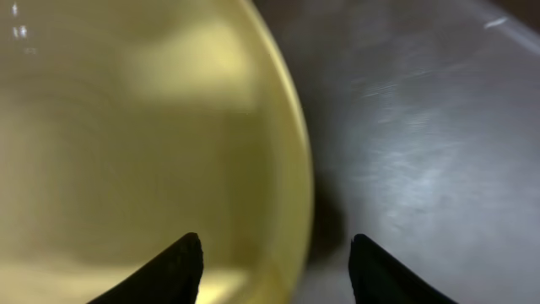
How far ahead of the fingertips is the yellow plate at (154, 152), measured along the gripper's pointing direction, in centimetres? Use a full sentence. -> Moving straight along its axis, the tool tip reaches the level of the yellow plate at (154, 152) after 2.2 centimetres.
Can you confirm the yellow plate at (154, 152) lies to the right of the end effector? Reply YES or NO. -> NO
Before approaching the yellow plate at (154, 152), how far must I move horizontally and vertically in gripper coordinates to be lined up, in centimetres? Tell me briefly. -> You'd move 4.4 centimetres left and 2.7 centimetres up.
